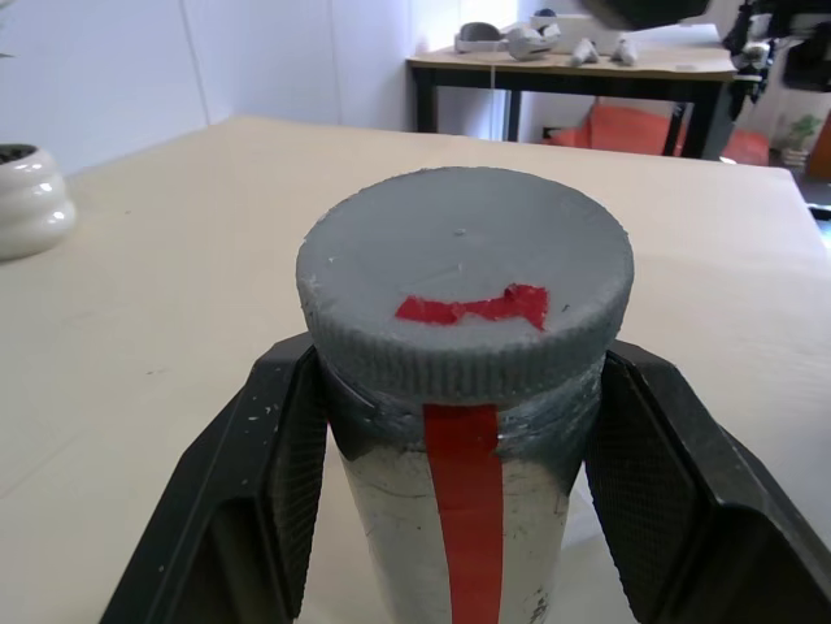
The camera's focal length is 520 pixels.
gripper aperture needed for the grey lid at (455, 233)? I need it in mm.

It's about 43 millimetres across.

